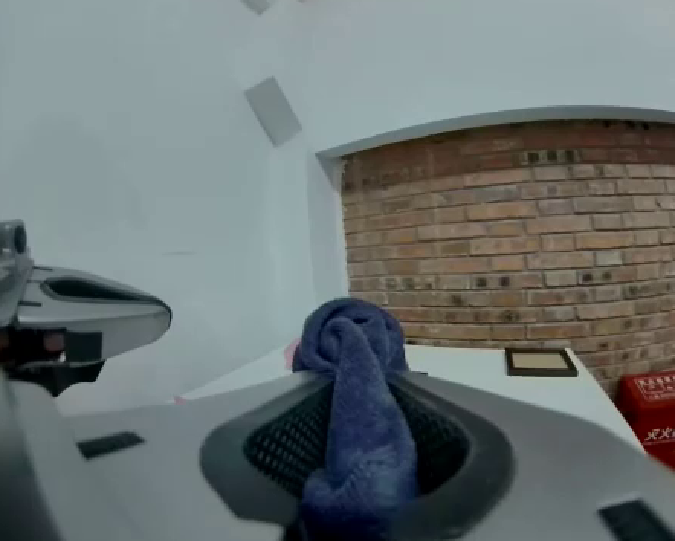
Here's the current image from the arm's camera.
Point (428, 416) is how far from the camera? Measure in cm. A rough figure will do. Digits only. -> 7
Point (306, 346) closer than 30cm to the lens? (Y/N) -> Y
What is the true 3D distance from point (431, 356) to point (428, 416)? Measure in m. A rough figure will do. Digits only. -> 0.54
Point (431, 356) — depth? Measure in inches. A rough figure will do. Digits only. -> 21
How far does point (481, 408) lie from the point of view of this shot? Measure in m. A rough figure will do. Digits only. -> 0.06
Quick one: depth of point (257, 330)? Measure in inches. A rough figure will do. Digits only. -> 30
